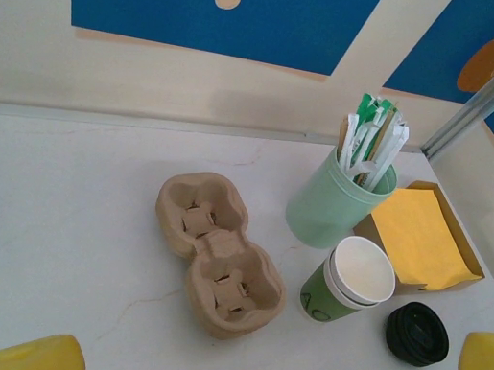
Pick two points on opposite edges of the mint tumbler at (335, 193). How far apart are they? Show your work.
Physical size ≈ 9.7 cm
Edges: (313, 174), (363, 218)
Size in the image = √((363 - 313)² + (218 - 174)²) = 67 px
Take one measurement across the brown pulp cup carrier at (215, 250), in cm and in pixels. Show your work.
Physical size ≈ 21.4 cm
Edges: (178, 176), (254, 329)
Size in the image = √((254 - 178)² + (329 - 176)²) = 171 px
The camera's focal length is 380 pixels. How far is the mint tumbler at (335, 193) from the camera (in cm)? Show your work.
Distance from the camera = focal length × physical size / size in the image = 380 × 9.7 / 67 = 55.0 cm
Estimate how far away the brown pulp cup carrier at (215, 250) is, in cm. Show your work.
Distance from the camera = focal length × physical size / size in the image = 380 × 21.4 / 171 = 47.6 cm
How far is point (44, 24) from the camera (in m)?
0.48
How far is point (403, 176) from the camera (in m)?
0.83
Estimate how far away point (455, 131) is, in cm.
88.8
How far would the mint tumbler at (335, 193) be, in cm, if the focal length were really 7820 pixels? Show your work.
Distance from the camera = focal length × physical size / size in the image = 7820 × 9.7 / 67 = 1132.1 cm
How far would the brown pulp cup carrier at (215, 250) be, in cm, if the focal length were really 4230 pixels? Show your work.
Distance from the camera = focal length × physical size / size in the image = 4230 × 21.4 / 171 = 529.4 cm
